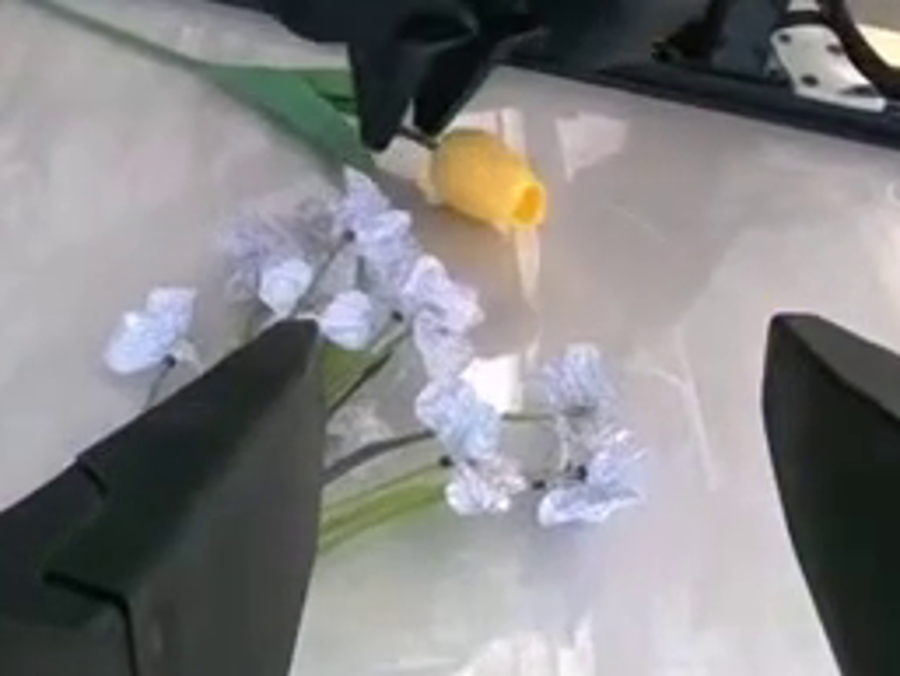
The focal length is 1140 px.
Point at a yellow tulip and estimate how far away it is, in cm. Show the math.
Position in the image: (485, 183)
Opposite edges: (433, 156), (543, 201)
Size in the image = sqrt((543 - 433)**2 + (201 - 156)**2) = 119 px
Real size ~ 4.6 cm
Distance = focal length * real size / size in the image = 1140 * 4.6 / 119 = 44.1 cm
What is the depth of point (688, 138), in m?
0.549
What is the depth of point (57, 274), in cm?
36.9
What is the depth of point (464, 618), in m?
0.289
